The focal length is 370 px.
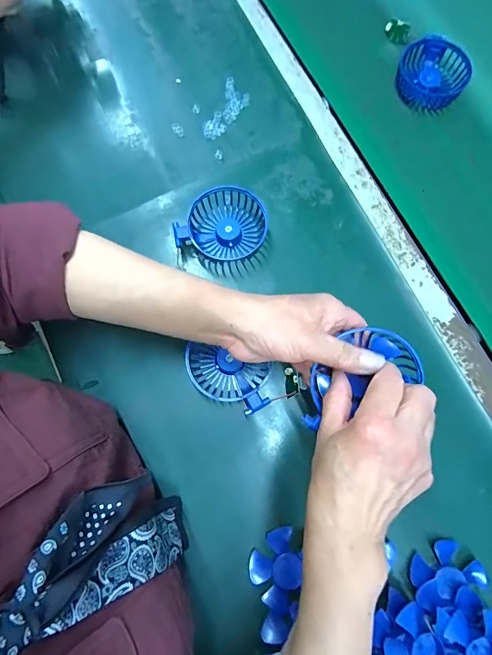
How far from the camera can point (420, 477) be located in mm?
253

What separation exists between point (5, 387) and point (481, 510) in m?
0.46

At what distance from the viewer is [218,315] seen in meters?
0.29

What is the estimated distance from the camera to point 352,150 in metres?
0.47

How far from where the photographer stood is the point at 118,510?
0.840 ft

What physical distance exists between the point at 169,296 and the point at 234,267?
0.523 feet

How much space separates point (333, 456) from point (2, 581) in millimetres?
204

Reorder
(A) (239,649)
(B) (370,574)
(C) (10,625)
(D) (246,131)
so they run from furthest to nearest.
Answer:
(D) (246,131) → (A) (239,649) → (B) (370,574) → (C) (10,625)

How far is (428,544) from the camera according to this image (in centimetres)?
38.3

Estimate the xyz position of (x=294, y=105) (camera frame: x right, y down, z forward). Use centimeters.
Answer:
(6.2, -28.5, 47.6)

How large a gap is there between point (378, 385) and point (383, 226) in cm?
25.8

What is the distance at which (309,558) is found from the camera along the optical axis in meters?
0.25

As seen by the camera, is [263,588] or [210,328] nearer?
[210,328]

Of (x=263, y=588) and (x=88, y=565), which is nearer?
(x=88, y=565)

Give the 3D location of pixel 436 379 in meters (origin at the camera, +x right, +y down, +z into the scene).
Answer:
(0.211, 0.058, 0.410)

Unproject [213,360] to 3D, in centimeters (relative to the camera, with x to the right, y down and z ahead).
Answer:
(-3.6, 3.7, 41.1)

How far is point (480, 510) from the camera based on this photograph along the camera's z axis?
0.39 metres

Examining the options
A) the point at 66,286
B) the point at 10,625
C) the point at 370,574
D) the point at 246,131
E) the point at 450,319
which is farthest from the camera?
the point at 246,131

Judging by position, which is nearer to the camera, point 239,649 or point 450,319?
point 239,649

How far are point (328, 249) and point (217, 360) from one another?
7.36 inches

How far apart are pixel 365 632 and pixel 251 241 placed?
1.231 ft

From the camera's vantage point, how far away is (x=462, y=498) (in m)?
0.39

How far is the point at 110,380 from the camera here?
416 millimetres
